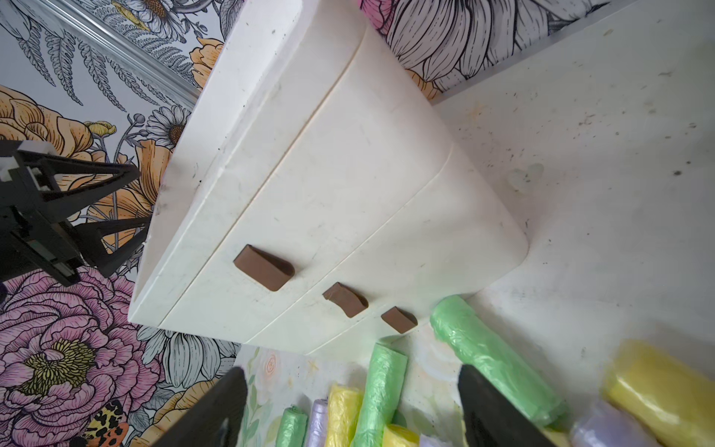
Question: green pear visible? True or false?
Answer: false

Question: How far off is the green roll seen at (x=381, y=387) from the spot at (x=298, y=176)?
Answer: ~22.7 cm

